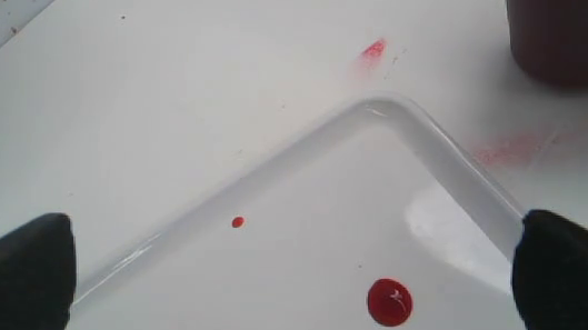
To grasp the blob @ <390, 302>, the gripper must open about 2.2cm.
